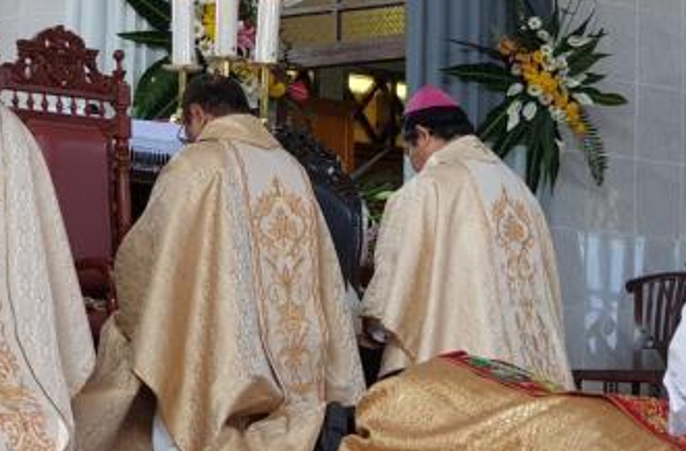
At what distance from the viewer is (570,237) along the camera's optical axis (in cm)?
1097

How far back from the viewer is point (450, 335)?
7788 mm

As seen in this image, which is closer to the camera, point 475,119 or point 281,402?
point 281,402

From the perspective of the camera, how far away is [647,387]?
1121 centimetres

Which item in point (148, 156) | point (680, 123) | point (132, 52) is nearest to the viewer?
point (148, 156)

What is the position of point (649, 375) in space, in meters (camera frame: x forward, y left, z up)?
(10.54, -1.39, -0.68)

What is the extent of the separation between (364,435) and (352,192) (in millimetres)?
1574

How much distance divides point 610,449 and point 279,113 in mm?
3753

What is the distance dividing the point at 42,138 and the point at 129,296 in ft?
2.44

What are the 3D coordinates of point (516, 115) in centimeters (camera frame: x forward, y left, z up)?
(1055, -79, 50)

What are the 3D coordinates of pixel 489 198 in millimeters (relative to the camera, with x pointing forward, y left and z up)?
(8046, -506, 93)

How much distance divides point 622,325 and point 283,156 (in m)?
4.54

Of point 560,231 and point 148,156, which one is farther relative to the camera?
point 560,231

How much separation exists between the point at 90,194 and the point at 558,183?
13.6ft

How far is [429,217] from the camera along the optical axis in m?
7.94

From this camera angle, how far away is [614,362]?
1113cm

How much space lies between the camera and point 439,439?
20.6 ft

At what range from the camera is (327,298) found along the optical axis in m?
7.09

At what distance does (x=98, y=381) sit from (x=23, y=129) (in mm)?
880

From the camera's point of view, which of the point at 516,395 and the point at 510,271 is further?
the point at 510,271

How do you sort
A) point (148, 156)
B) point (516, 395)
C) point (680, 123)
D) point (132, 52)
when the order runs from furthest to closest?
point (680, 123) → point (132, 52) → point (148, 156) → point (516, 395)

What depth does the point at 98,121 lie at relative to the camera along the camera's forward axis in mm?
7291

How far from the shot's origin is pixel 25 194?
5.95 m
